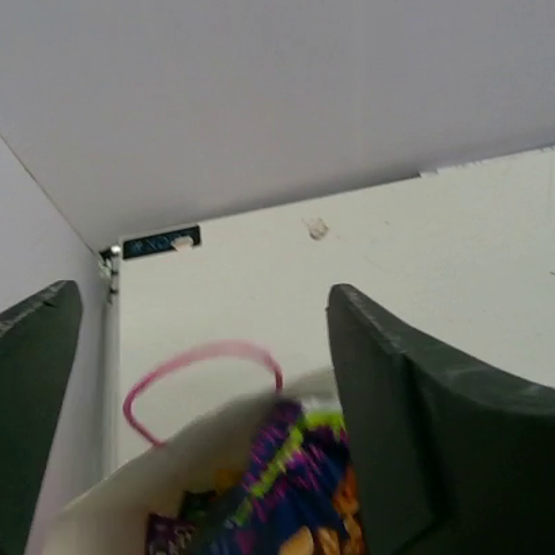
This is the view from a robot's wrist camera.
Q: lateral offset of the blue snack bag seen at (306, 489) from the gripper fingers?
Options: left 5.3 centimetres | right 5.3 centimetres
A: right 5.3 centimetres
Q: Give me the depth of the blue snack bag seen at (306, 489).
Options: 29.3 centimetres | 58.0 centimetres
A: 29.3 centimetres
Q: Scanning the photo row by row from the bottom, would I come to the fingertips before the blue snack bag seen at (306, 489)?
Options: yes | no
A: no
